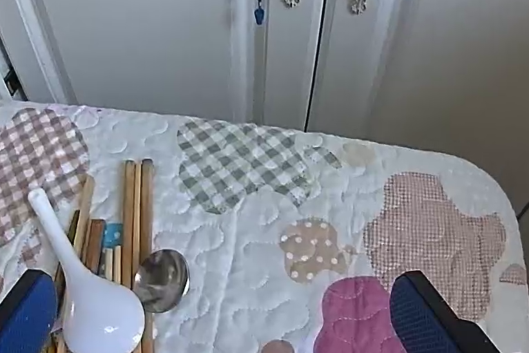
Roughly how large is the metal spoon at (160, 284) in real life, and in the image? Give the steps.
Physical size ≈ 3.9 cm
Edge pixels: (160, 249), (160, 312)
Size in the image = 312 - 249 = 63 px
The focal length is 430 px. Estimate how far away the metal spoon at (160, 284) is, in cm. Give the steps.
Depth = focal length · physical size / size in the image = 430 · 3.9 / 63 = 26.6 cm
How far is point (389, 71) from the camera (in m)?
0.485
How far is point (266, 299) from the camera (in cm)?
26.6
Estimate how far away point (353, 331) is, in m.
0.248
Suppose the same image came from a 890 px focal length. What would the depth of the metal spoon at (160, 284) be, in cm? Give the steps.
Depth = focal length · physical size / size in the image = 890 · 3.9 / 63 = 55.1 cm
